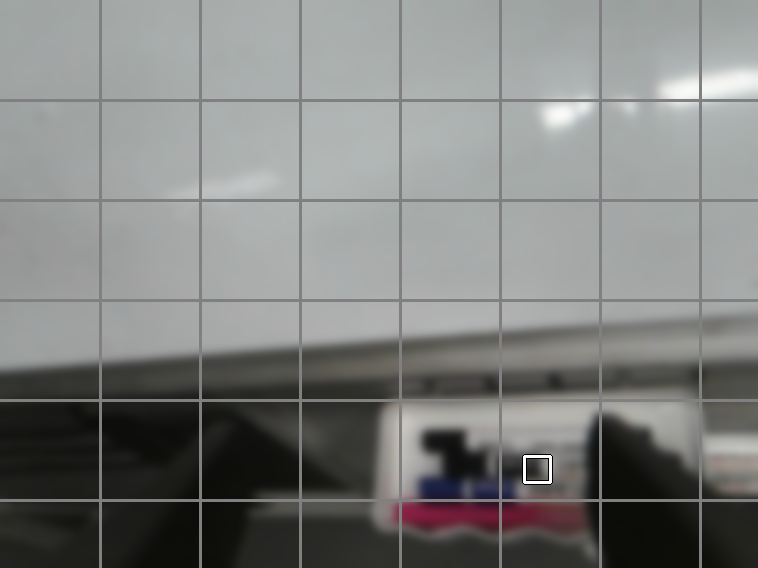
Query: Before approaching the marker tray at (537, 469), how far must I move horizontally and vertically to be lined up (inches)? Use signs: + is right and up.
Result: [3.2, -6.8]
